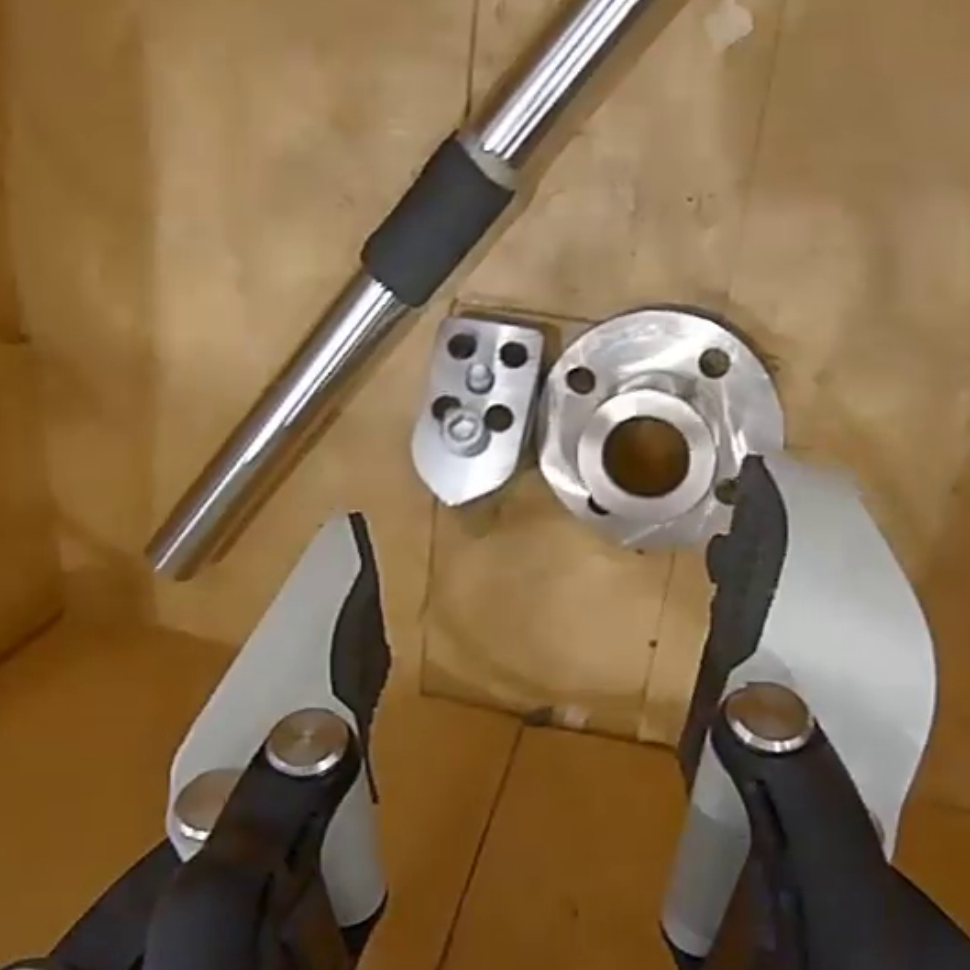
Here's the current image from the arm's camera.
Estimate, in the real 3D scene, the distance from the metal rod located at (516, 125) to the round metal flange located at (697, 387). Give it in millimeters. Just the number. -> 65
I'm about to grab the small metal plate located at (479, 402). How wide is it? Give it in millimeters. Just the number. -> 24
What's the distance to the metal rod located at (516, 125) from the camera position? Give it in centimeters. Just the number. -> 17.3
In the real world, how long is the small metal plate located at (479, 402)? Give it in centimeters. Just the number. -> 4.3
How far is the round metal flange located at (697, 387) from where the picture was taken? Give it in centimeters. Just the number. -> 18.7
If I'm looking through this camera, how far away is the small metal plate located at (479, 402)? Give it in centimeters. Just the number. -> 19.3
